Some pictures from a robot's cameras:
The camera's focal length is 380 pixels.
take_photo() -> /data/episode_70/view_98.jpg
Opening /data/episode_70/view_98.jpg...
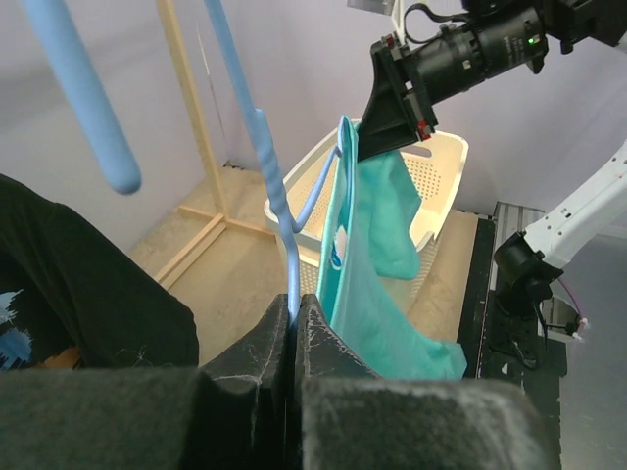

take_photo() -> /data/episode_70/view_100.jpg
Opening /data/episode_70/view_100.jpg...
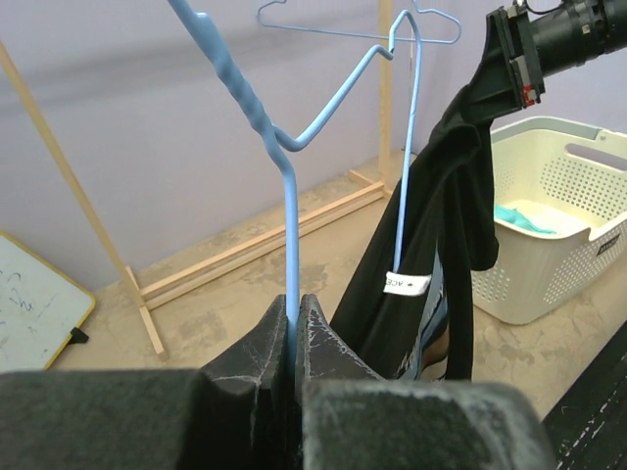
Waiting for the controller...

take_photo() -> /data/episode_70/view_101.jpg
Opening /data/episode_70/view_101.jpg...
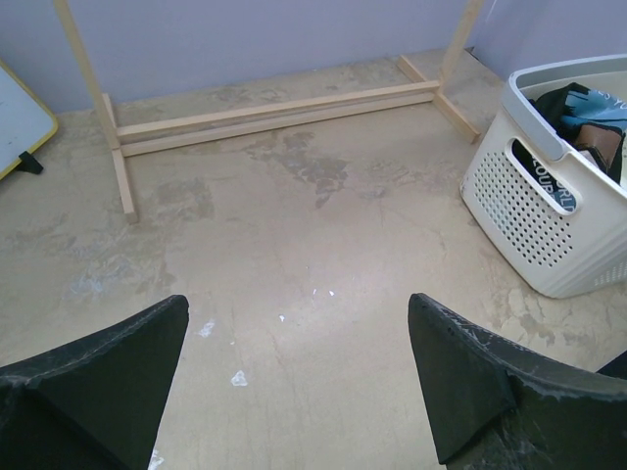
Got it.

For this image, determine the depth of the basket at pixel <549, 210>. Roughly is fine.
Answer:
From where the picture was taken, the basket at pixel <549, 210> is about 449 mm away.
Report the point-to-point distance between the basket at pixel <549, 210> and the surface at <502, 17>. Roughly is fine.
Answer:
The distance separating the basket at pixel <549, 210> and the surface at <502, 17> is roughly 657 mm.
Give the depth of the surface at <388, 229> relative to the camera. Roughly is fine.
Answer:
Measured from the camera, the surface at <388, 229> is 558 mm away.
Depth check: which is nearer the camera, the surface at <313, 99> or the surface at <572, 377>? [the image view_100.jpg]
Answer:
Of the surface at <313, 99> and the surface at <572, 377>, the shallower in depth is the surface at <572, 377>.
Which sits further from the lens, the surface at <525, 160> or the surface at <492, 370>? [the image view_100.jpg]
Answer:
Looking at the surface at <492, 370> and the surface at <525, 160>, the one further back is the surface at <525, 160>.
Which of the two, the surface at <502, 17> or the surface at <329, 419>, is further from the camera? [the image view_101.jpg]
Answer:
Given the surface at <502, 17> and the surface at <329, 419>, the farther one from the lens is the surface at <502, 17>.
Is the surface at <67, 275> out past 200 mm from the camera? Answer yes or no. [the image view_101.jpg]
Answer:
Yes
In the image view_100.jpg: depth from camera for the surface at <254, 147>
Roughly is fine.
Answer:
The surface at <254, 147> has a depth from the camera of 869 mm.
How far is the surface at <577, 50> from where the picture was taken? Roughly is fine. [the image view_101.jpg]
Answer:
The surface at <577, 50> appears at a camera distance of 751 mm.
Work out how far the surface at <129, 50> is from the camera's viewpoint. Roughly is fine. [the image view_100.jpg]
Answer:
The distance between the lens and the surface at <129, 50> is 648 mm.
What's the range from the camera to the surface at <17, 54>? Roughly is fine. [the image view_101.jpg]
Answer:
The surface at <17, 54> lies at roughly 539 mm from the camera.
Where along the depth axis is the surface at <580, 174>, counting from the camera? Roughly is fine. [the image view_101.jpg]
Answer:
The distance between the camera and the surface at <580, 174> comes out to 400 mm.
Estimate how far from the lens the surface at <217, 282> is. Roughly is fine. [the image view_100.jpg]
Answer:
The camera sees the surface at <217, 282> at a depth of 758 mm.
